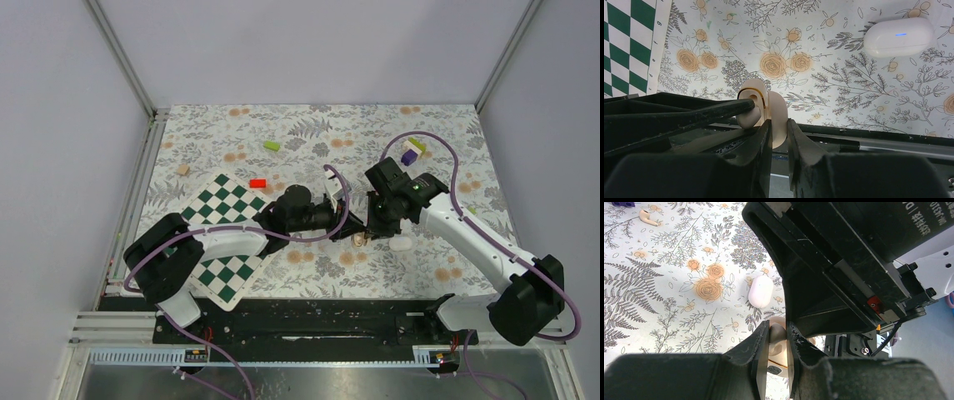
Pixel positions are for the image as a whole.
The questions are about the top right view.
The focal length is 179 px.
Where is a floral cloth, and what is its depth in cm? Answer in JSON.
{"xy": [851, 83], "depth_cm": 25.5}
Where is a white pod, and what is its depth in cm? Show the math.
Location: (899, 37)
Edges: (896, 19), (901, 56)
Span in the image = sqrt((901 - 896)^2 + (56 - 19)^2) = 37 px
True span ≈ 3.9 cm
Depth = focal length * true span / span in the image = 179 * 3.9 / 37 = 18.9 cm
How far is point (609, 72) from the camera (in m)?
0.352
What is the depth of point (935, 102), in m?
0.243
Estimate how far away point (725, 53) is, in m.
0.274
